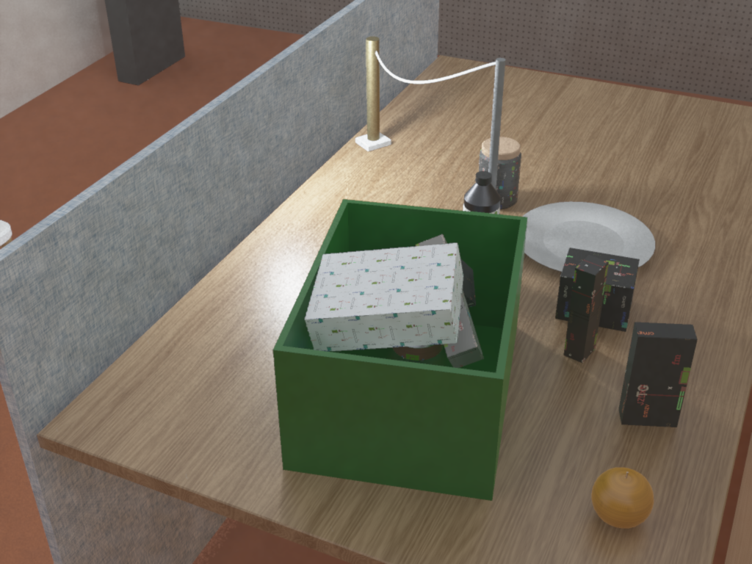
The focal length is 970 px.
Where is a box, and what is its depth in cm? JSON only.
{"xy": [656, 374], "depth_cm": 140.5}
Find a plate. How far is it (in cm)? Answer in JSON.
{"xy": [584, 233], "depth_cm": 190.6}
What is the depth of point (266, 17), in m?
4.602
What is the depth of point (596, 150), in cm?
220.3
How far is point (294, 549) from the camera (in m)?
2.084
